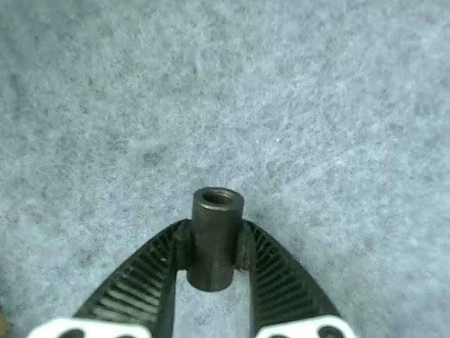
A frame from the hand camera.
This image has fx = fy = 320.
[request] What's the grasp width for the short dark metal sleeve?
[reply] roughly 0.6 inches
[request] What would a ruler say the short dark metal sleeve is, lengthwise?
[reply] roughly 1.5 inches
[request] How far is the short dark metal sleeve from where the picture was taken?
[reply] roughly 4.2 inches
